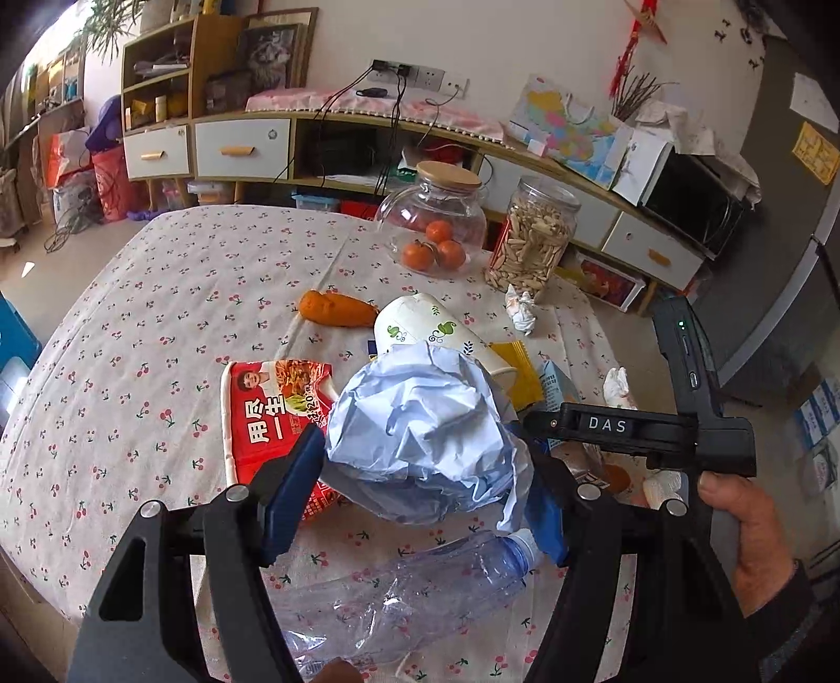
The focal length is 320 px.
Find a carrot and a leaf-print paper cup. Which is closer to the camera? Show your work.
Carrot: pixel (336, 310), depth: about 30.7 cm
Leaf-print paper cup: pixel (425, 328), depth: about 20.0 cm
Depths: 20.0 < 30.7
Closer to the camera: leaf-print paper cup
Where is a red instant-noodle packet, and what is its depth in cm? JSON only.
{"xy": [273, 414], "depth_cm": 20.4}
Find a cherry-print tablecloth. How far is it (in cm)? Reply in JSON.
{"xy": [157, 314], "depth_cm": 27.3}
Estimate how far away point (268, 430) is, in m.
0.197
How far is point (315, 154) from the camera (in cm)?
82.3
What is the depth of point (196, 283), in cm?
31.4
